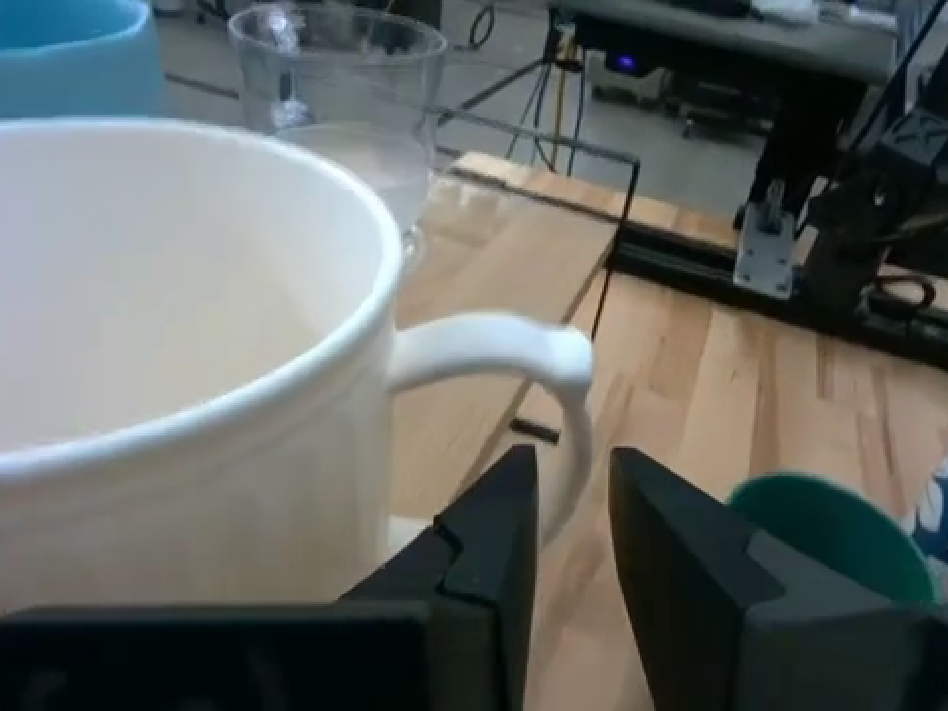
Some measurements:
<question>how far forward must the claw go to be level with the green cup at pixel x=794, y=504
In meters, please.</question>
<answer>Approx. 0.138 m.</answer>
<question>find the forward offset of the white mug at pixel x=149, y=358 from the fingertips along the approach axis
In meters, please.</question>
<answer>0.033 m.</answer>
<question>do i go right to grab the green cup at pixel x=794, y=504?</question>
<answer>yes</answer>
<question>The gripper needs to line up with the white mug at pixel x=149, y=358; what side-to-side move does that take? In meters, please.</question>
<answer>Just about 0.090 m to the left.</answer>
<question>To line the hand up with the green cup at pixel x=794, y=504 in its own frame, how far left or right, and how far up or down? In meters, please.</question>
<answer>You'd move 0.108 m to the right and 0.094 m down.</answer>
